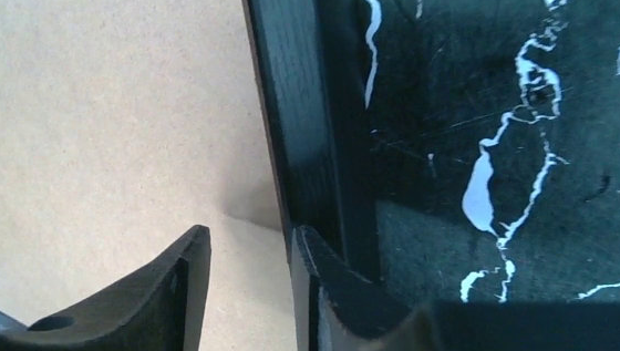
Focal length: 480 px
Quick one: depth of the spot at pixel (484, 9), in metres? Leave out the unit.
0.121
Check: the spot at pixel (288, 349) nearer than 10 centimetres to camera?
no
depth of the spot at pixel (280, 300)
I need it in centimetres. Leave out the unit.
17.8
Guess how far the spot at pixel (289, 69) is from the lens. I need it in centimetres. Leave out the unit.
13.3
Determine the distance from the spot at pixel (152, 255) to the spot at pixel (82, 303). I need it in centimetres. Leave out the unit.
12.8
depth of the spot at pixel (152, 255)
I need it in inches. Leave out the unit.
8.1
